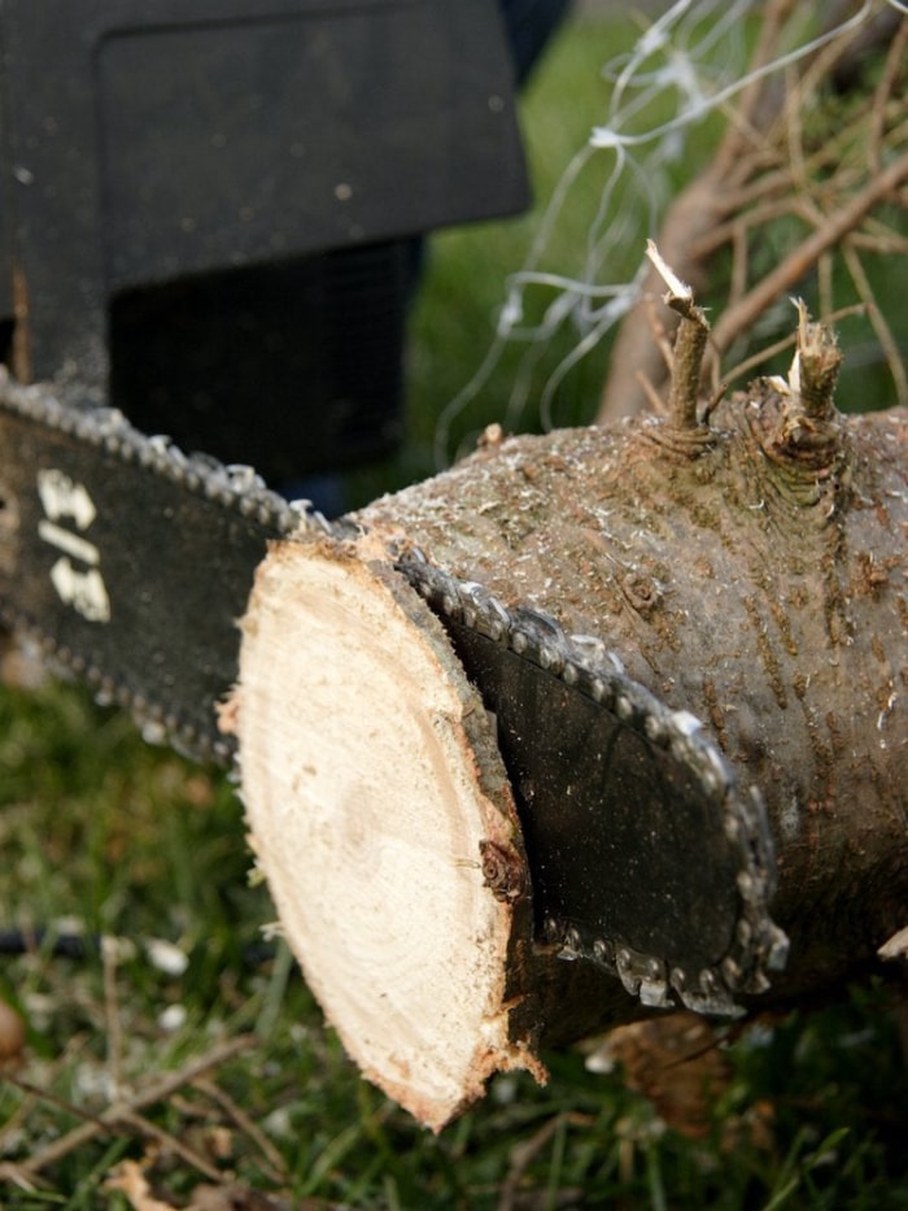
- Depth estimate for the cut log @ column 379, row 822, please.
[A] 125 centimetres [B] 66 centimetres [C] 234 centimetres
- B
